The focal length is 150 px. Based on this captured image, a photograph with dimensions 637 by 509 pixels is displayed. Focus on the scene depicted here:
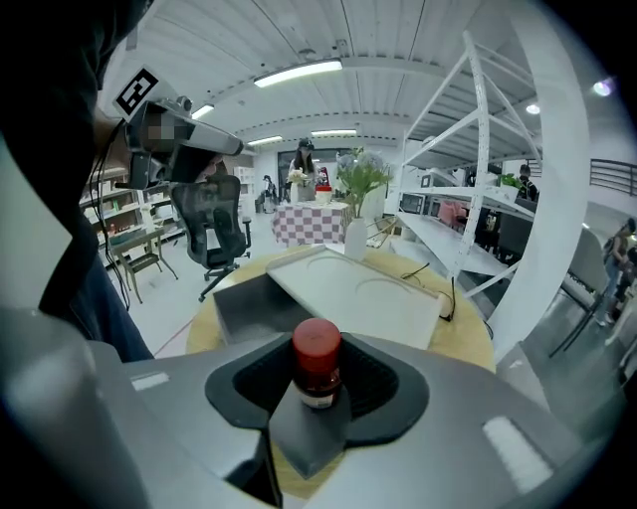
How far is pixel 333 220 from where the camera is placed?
4.062 ft

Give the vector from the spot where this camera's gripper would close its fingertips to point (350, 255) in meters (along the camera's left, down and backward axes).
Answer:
(-0.099, -0.055, -0.322)

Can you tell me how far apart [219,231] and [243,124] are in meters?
4.216

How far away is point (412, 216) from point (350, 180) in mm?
2242

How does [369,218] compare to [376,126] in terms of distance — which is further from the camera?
[369,218]

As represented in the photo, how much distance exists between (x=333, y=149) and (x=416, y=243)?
405.9 centimetres

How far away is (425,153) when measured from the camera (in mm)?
1174

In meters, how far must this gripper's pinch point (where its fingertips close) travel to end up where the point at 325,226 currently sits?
1.224

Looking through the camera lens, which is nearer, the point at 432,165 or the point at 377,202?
the point at 432,165

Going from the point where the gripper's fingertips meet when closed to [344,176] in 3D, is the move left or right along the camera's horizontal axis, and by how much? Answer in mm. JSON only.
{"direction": "right", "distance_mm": 80}

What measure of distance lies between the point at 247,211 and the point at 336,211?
16.758 feet

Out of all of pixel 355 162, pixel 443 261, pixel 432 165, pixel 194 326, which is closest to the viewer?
pixel 194 326

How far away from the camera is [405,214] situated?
7.278ft

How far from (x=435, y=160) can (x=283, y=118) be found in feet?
12.602

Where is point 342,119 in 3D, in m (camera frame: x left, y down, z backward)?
(-0.582, -3.362, -2.916)

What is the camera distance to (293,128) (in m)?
3.450

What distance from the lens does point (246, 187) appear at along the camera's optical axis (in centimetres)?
507.6

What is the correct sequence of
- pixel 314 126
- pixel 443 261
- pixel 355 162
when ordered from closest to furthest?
pixel 355 162
pixel 443 261
pixel 314 126

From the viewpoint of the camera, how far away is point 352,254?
1.399 feet

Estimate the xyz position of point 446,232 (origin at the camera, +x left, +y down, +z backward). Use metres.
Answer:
(-1.412, -0.274, -1.371)

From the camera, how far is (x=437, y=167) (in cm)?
160.5

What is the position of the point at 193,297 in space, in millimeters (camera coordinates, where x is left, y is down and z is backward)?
(1266, 414, -1236)

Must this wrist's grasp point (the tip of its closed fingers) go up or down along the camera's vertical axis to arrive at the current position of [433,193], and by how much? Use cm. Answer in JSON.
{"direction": "up", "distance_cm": 55.6}

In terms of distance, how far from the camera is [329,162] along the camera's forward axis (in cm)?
457.3

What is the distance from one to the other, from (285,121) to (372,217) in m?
4.042

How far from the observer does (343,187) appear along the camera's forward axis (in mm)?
419

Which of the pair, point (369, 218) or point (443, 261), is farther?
point (369, 218)
